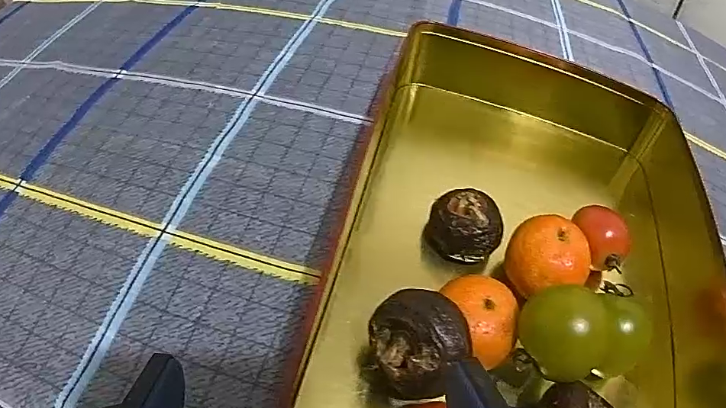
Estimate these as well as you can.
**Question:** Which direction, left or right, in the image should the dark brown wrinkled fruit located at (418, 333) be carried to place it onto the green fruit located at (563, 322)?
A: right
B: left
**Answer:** A

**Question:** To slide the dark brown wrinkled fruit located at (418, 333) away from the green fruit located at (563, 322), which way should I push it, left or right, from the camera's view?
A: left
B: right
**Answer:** A

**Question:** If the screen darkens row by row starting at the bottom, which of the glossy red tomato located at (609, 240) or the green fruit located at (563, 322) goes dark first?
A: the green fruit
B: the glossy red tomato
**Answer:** A

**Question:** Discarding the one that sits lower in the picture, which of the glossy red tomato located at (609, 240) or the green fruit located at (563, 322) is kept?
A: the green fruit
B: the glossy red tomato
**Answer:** B

